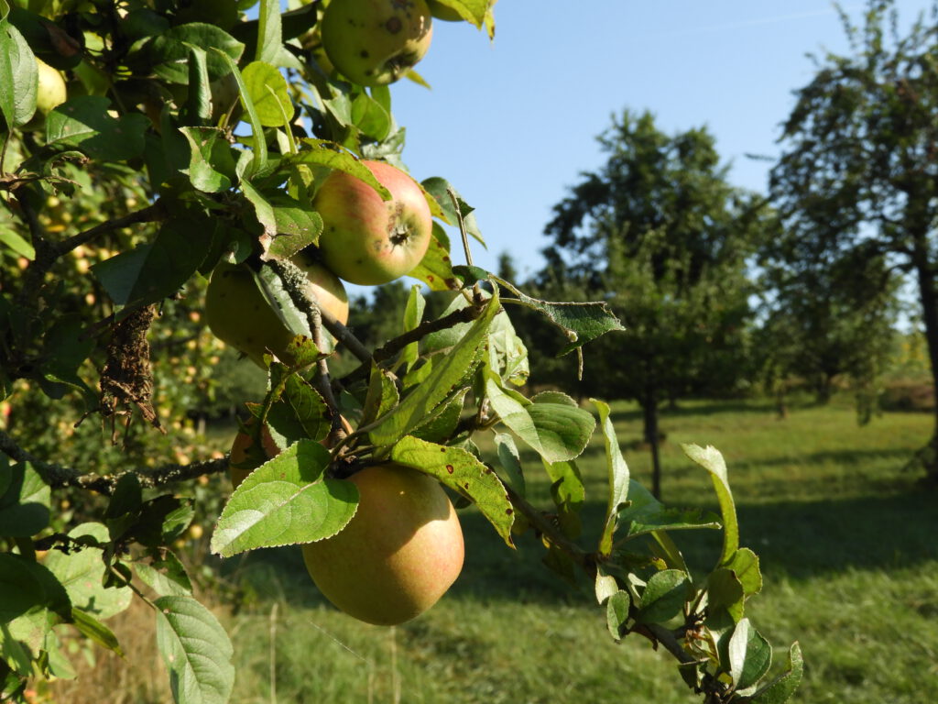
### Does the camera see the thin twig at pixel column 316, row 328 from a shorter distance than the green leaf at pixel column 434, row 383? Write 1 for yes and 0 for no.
0

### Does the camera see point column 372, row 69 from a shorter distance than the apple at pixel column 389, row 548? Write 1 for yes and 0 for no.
0

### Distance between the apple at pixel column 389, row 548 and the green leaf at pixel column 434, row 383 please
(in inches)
Roughly 4.0 inches.

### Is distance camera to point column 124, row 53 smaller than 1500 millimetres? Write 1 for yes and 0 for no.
1

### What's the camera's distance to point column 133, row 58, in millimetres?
Roughly 641 millimetres.

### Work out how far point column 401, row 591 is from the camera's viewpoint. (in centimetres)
Roughly 52.8 centimetres.

